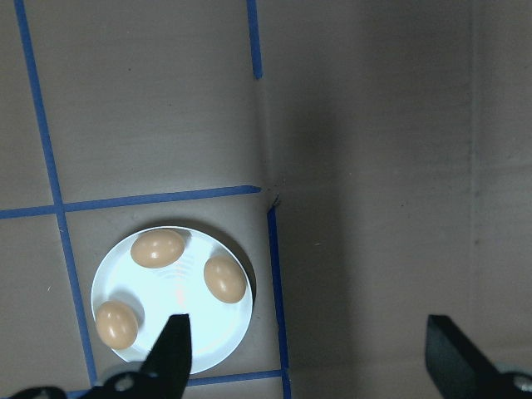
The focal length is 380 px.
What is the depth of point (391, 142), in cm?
42.7
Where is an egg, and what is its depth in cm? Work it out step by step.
Position in the image: (160, 247)
Edges: (131, 248), (184, 248)
Apparent size = 184 - 131 = 53 px
Actual size ≈ 5.6 cm
Distance from the camera = focal length × actual size / apparent size = 380 × 5.6 / 53 = 40.2 cm
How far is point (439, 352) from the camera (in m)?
0.128
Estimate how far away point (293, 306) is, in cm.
46.1
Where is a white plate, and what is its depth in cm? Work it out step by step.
Position in the image: (174, 288)
Edges: (93, 283), (251, 311)
Apparent size = √((251 - 93)² + (311 - 283)²) = 160 px
Actual size ≈ 18.2 cm
Distance from the camera = focal length × actual size / apparent size = 380 × 18.2 / 160 = 43.2 cm
